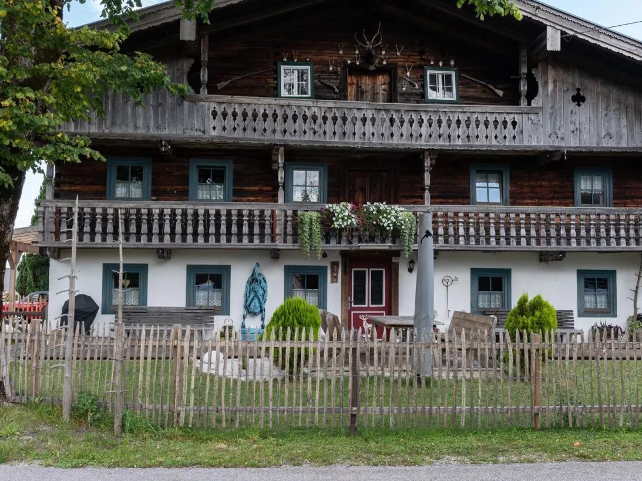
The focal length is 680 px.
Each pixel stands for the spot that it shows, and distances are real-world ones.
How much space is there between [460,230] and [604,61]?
6.05 m

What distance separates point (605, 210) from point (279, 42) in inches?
383

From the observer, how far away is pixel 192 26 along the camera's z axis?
1588cm

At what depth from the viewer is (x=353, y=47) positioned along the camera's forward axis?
60.9 feet

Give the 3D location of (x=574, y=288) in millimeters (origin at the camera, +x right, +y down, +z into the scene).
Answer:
(6848, 1311, 17980)

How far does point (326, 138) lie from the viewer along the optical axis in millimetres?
16776

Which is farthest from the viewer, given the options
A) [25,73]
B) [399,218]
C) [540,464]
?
[399,218]

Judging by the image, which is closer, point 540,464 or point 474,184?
point 540,464

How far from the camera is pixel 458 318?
1407 cm

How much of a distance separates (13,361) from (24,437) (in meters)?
1.51

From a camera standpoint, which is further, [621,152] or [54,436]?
[621,152]

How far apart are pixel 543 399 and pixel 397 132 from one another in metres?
9.10

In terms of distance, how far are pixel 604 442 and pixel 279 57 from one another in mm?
13608

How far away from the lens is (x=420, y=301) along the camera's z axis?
36.1 ft

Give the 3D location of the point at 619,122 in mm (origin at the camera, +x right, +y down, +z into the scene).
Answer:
(7758, -3070, 17107)

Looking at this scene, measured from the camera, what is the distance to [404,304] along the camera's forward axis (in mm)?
17858

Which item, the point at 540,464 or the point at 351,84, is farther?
the point at 351,84

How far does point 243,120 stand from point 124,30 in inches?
223

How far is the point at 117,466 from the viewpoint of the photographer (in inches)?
281

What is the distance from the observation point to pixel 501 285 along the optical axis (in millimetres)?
18121

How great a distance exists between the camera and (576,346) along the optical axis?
8.41 m

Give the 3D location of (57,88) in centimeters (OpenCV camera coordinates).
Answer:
(-371, -215, 968)

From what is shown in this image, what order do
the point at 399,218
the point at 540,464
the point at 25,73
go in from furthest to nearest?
the point at 399,218 > the point at 25,73 > the point at 540,464
